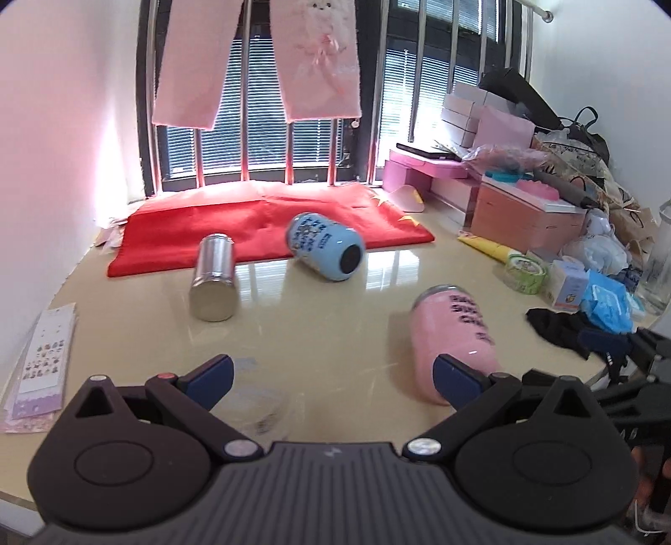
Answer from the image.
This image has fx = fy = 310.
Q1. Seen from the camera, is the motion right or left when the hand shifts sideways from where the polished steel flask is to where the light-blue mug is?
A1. right

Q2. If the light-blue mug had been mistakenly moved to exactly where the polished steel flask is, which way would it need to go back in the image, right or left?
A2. right

